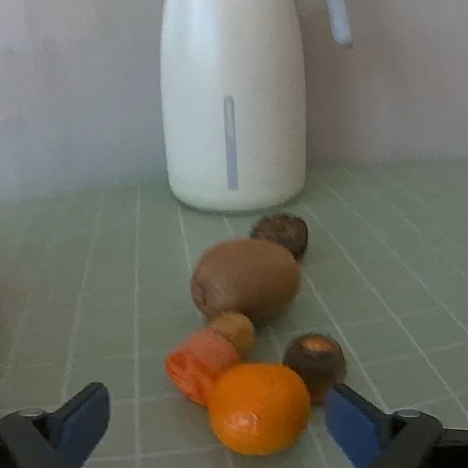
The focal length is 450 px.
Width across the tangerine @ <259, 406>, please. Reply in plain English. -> Maybe 39 millimeters.
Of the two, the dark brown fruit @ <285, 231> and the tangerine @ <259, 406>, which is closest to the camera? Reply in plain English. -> That would be the tangerine.
